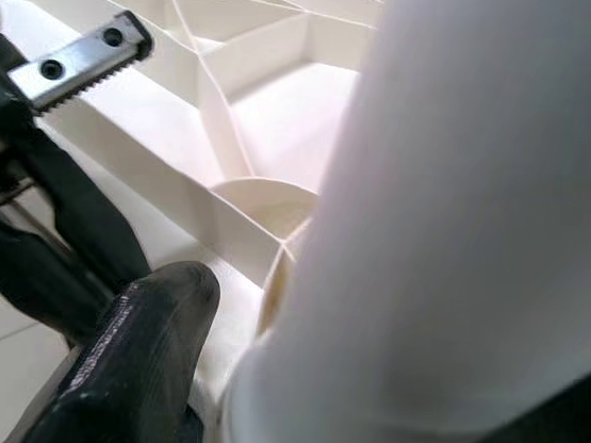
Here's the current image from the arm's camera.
**Question:** Find the distance between the surface at (0, 144) and the camera. Answer in metres.
**Answer:** 0.117 meters, roughly.

**Question:** Estimate depth: the surface at (94, 240). Answer in metres.
**Answer:** About 0.128 meters.

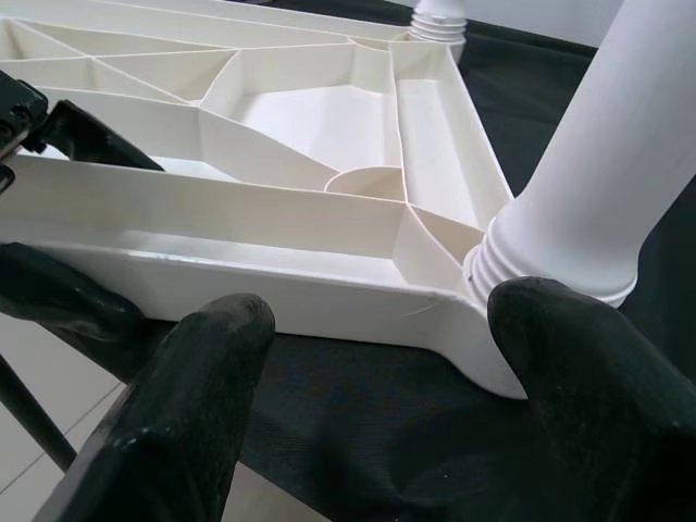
**Question:** Find the distance between the surface at (208, 438) and the camera. Answer in metres.
**Answer:** 0.063 meters, roughly.

**Question:** Estimate depth: the surface at (596, 320). Answer in metres.
**Answer:** About 0.072 meters.

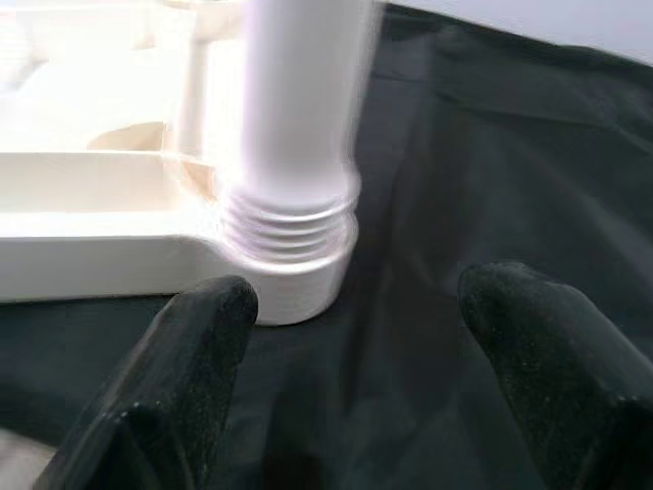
**Question:** Find the distance between the surface at (500, 375) and the camera. Answer in metres.
**Answer:** 0.086 meters, roughly.

**Question:** Estimate depth: the surface at (331, 286). Answer in metres.
**Answer:** About 0.180 meters.

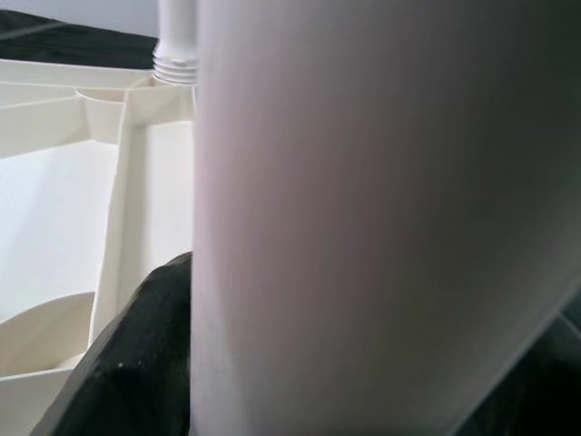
**Question:** Find the distance between the surface at (500, 92) and the camera. Answer in metres.
**Answer:** 0.047 meters, roughly.

**Question:** Estimate depth: the surface at (483, 110). Answer in metres.
**Answer:** About 0.047 meters.

